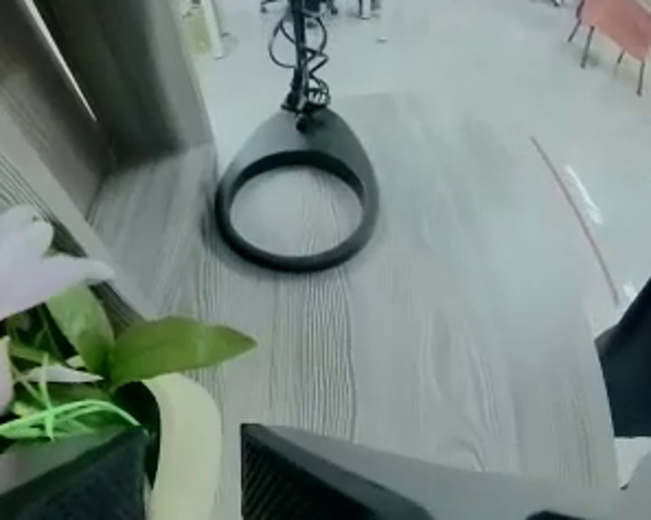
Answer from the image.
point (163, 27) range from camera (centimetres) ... 24
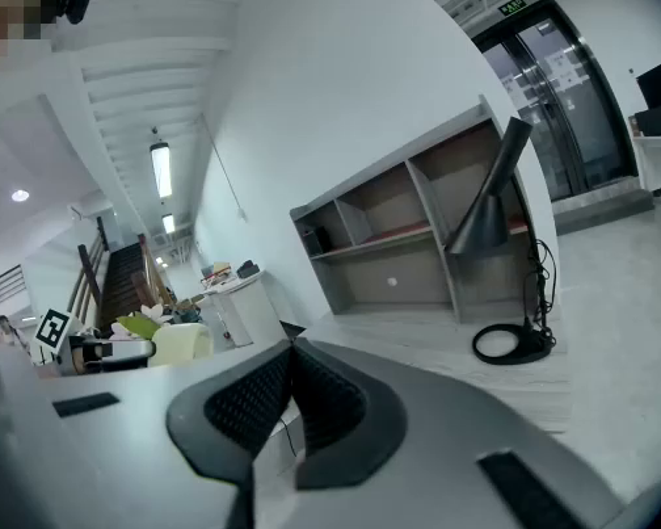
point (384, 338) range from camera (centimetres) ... 74
